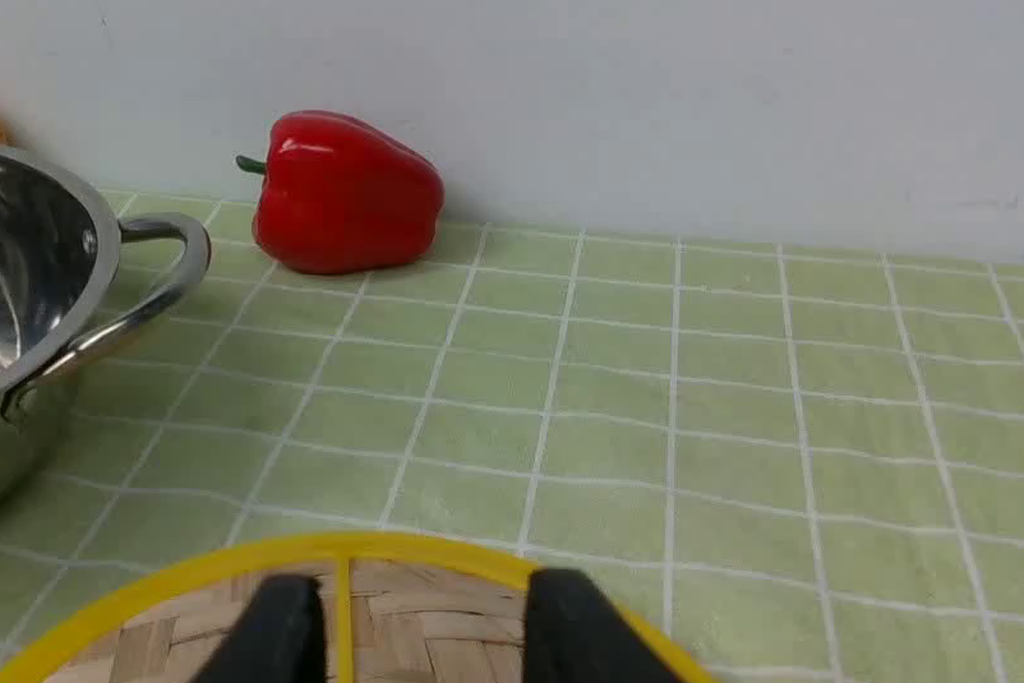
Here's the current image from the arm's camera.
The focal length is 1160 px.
**Is it false that the red bell pepper @ (349, 204) sits left of the photo's centre?**
No

**If I add a logo on one half, which half makes it overlap the red bell pepper @ (349, 204), right or left?**
Left

